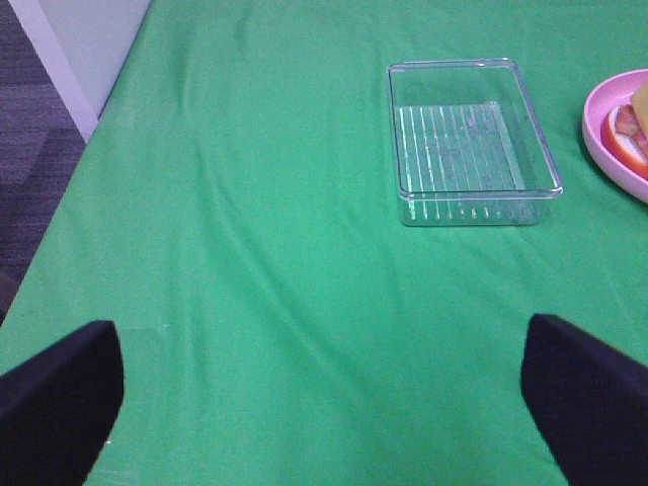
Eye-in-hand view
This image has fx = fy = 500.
**Question:** Tell me if the spot at (498, 243) is nearer to the camera than 300 millimetres. Write 1 for yes and 0 for no.
**Answer:** 0

**Question:** camera to the spot at (397, 443) distance pls
**Answer:** As far as I can tell, the spot at (397, 443) is 335 millimetres from the camera.

**Question:** Could you tell me how far apart the spot at (421, 74) and the spot at (397, 443) really are?
**Answer:** The distance of the spot at (421, 74) from the spot at (397, 443) is about 375 millimetres.

**Question:** between the spot at (411, 265) and the spot at (350, 154) which is further from camera
**Answer:** Between the spot at (350, 154) and the spot at (411, 265), the one that lies farther from the camera is the spot at (350, 154).

